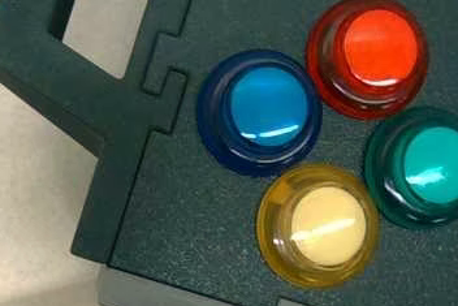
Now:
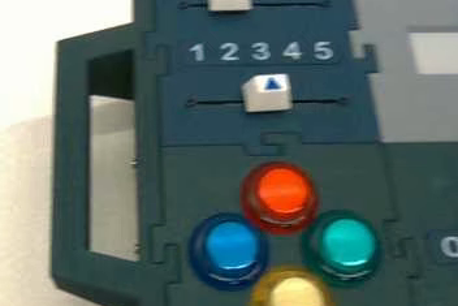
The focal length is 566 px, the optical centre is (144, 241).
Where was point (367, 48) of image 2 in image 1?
out of view
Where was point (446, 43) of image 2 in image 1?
out of view
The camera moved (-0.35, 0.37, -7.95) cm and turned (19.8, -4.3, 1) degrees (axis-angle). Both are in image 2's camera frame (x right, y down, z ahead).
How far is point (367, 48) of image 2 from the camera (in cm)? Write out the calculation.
Same point in image 1: out of view, so can't triangulate
Depth by eye: about 27.0 cm
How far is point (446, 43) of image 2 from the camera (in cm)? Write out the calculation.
Same point in image 1: out of view, so can't triangulate
Depth by eye: about 27.3 cm
